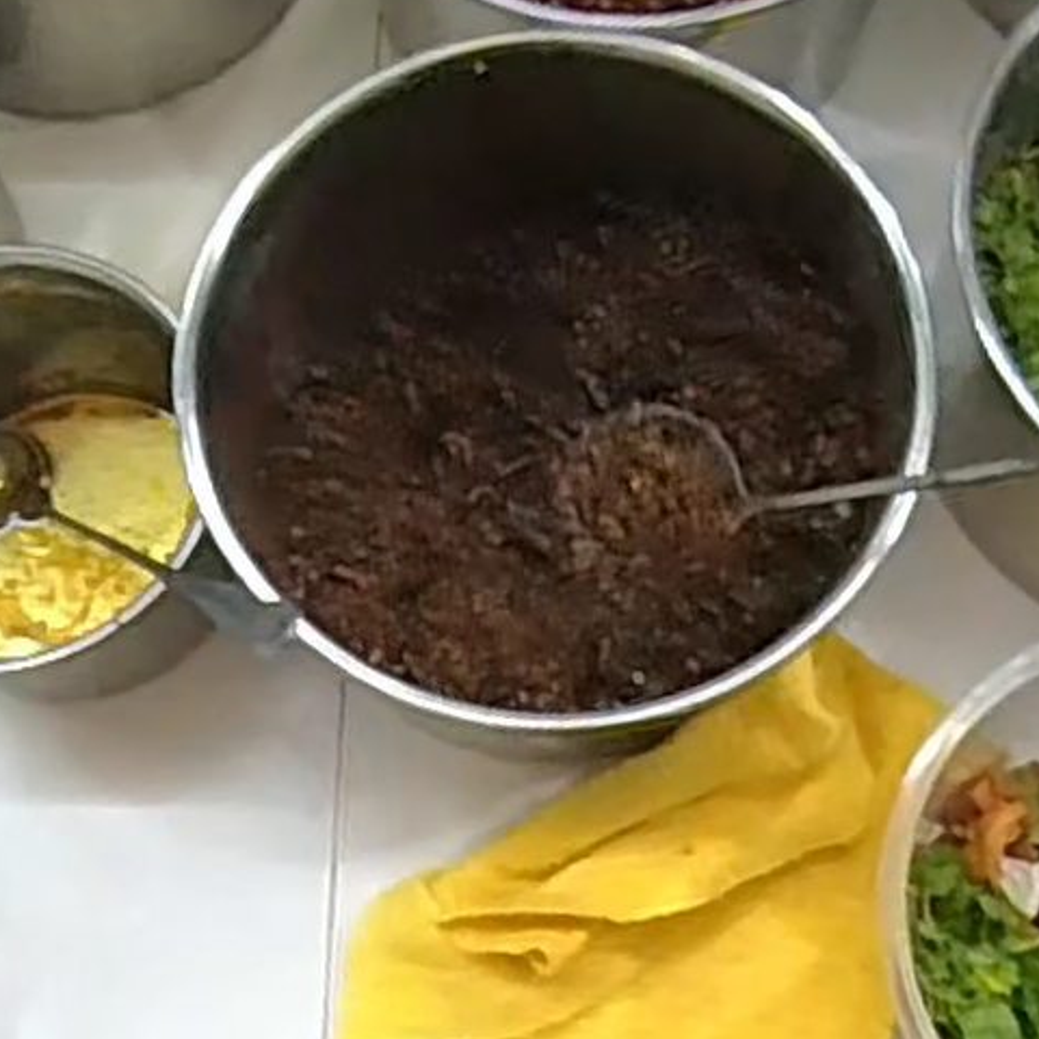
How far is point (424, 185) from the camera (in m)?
0.453
